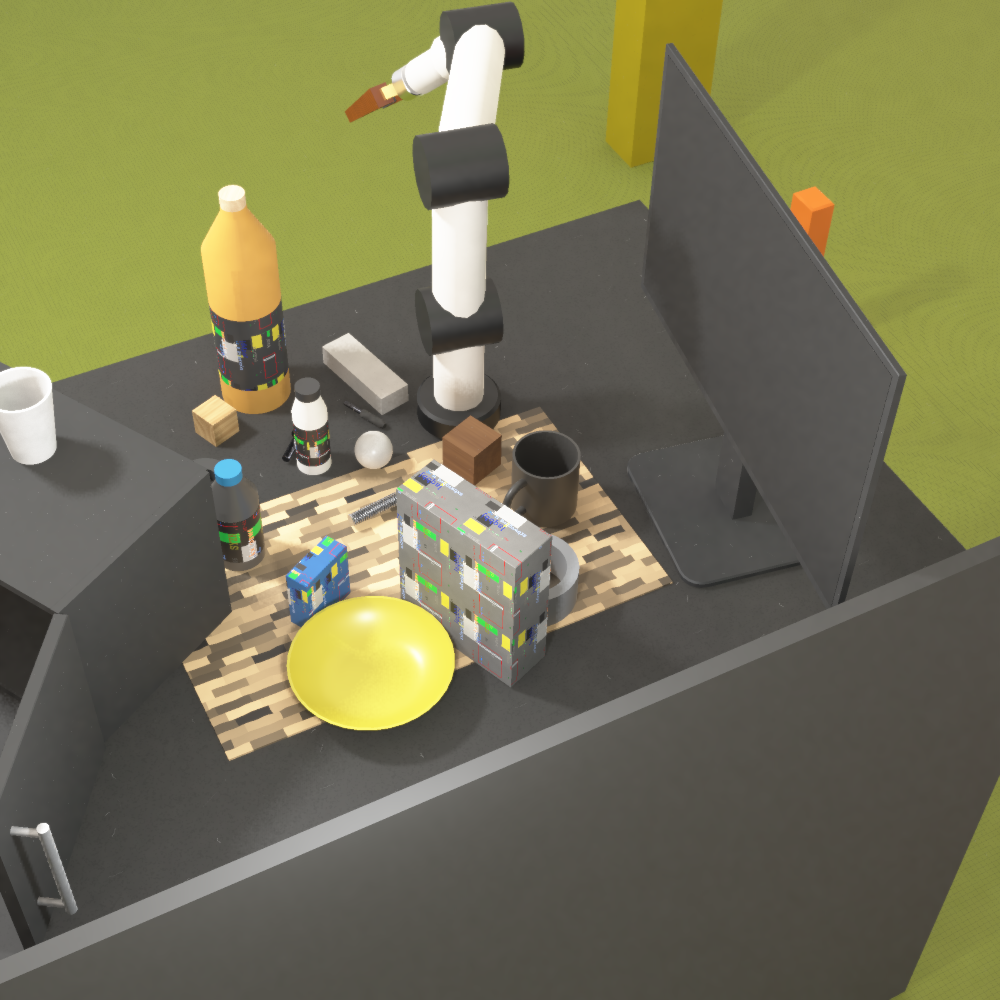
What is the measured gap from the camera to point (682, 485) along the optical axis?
198.4 centimetres

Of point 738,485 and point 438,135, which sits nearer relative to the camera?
point 438,135

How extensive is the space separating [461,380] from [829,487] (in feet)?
1.75

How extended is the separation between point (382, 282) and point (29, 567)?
81.1cm

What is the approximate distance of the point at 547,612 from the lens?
1.76 metres

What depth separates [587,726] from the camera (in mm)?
1482

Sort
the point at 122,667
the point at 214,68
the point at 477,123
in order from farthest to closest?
the point at 214,68, the point at 477,123, the point at 122,667

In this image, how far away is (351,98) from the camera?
4095mm

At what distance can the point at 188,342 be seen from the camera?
7.084ft

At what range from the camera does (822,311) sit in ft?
5.13

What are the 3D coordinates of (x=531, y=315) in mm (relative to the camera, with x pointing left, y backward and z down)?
(-43, -2208, -250)

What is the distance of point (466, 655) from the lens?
1810mm

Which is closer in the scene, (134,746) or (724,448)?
(134,746)

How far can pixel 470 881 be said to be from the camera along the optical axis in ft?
5.14

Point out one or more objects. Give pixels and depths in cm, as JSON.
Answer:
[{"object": "box", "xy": [475, 570], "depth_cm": 169.0}]

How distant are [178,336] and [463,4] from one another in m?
1.48

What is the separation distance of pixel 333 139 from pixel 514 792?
2768 mm

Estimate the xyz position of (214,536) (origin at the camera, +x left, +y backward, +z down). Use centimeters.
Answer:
(30.6, -174.4, 3.9)
